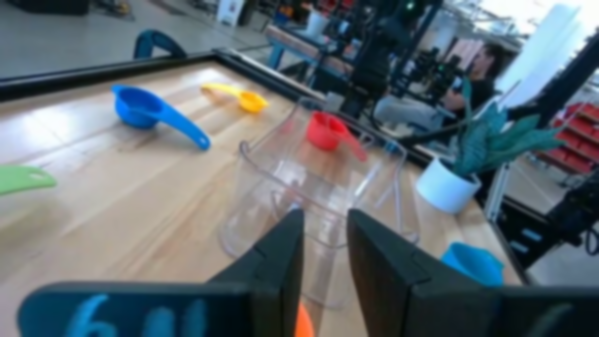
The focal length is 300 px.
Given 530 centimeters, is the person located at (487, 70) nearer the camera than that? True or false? True
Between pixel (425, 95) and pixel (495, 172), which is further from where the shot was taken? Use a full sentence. Of pixel (495, 172) and pixel (425, 95), the more distant from the viewpoint is pixel (425, 95).
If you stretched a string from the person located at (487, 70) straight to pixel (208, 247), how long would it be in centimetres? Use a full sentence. The estimated distance from pixel (208, 247) to the person located at (487, 70) is 316.8 centimeters.
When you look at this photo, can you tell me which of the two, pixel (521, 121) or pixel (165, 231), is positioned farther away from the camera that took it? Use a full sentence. Depth comparison of pixel (521, 121) and pixel (165, 231): the farther is pixel (521, 121).
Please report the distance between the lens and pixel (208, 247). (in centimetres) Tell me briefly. Pixel (208, 247) lies at roughly 29.0 centimeters from the camera.
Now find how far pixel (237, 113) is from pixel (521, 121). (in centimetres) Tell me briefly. The Euclidean distance from pixel (521, 121) to pixel (237, 113) measures 49.2 centimeters.
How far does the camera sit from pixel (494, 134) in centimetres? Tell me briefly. In camera coordinates, pixel (494, 134) has a depth of 52.6 centimeters.
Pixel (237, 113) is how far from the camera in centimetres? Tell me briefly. The photo places pixel (237, 113) at a depth of 56.3 centimeters.
